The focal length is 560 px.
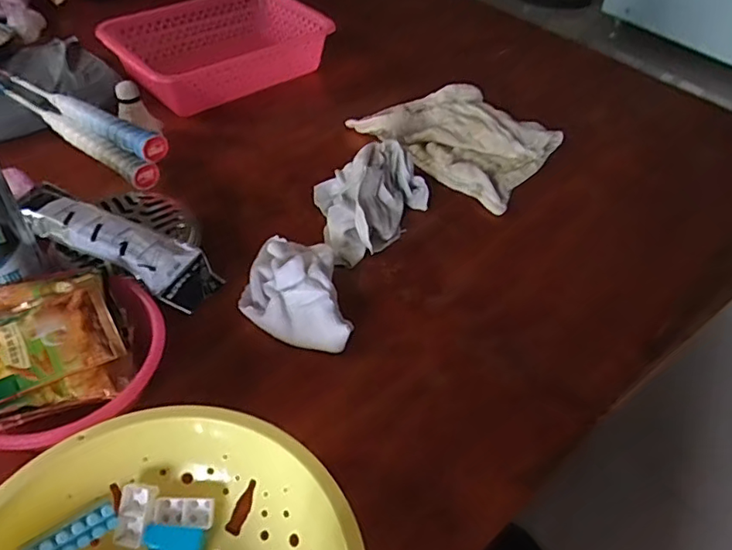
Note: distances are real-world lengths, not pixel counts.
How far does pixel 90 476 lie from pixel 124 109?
1.569ft

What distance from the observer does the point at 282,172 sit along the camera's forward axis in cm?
69.1

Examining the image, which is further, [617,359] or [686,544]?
[686,544]

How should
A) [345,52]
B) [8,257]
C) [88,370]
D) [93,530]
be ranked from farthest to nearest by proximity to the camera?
[345,52] > [8,257] > [88,370] > [93,530]

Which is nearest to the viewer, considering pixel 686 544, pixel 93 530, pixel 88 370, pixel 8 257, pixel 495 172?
pixel 93 530

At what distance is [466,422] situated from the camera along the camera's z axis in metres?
0.479

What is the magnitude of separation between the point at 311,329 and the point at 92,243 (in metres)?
0.224

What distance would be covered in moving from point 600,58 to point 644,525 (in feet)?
3.249

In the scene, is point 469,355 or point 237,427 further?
point 469,355

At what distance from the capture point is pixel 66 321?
17.74 inches

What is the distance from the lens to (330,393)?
494 millimetres

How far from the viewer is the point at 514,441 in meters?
0.466

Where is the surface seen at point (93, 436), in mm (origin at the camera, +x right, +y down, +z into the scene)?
(-192, 114, 392)

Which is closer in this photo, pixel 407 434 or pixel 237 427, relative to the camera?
pixel 237 427

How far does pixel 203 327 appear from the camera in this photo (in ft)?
1.748

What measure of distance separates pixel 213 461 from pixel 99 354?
126mm

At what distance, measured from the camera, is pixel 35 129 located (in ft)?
2.306

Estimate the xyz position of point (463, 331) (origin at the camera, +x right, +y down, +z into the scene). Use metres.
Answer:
(0.093, 0.054, 0.531)

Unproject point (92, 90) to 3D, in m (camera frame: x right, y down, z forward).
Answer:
(-0.373, -0.251, 0.758)

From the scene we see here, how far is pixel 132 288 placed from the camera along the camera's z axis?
1.647ft

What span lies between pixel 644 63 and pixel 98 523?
2.588 m

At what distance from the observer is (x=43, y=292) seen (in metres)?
0.476

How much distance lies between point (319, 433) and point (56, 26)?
3.063ft
